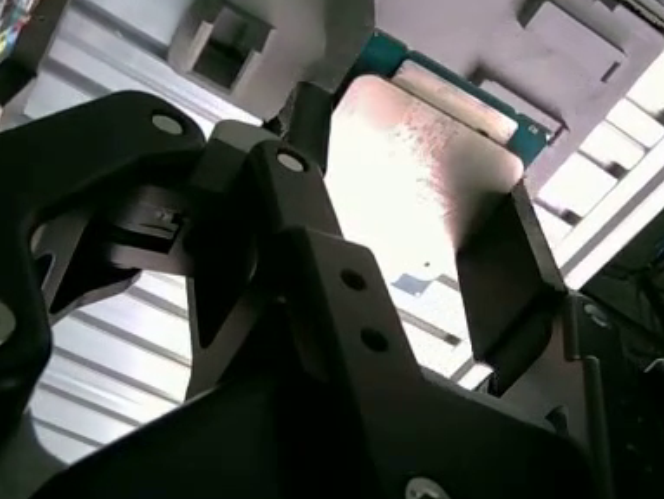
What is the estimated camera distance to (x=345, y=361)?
0.250 ft

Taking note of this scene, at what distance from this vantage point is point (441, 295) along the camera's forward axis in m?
0.453

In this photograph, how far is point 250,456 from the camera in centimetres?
7.2

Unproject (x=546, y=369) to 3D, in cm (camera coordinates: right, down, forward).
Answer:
(3.6, 2.0, 11.4)

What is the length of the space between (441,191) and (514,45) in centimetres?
22.3

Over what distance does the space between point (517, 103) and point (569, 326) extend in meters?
0.259

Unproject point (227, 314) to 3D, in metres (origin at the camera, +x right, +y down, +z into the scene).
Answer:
(-0.016, 0.010, 0.105)

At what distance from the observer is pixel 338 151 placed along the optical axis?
0.144 meters

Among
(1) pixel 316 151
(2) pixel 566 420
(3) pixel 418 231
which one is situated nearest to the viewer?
(2) pixel 566 420

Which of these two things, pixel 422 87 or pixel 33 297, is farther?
pixel 422 87

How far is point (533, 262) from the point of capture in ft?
0.449

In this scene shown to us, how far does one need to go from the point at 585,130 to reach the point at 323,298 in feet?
1.076

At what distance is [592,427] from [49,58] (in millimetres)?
354

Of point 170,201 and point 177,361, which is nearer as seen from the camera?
point 170,201

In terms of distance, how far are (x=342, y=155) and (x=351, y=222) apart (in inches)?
0.67

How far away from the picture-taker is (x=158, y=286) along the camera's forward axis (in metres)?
0.454

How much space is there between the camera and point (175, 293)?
458 millimetres

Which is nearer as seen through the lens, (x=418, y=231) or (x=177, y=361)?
(x=418, y=231)

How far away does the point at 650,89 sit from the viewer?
363 mm

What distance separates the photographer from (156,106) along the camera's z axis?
0.368 ft

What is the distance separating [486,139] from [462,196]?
16 mm

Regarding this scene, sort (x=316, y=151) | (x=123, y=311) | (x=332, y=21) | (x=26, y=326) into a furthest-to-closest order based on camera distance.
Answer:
(x=123, y=311), (x=332, y=21), (x=316, y=151), (x=26, y=326)

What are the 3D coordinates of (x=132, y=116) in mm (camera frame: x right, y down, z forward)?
(-31, -21, 107)
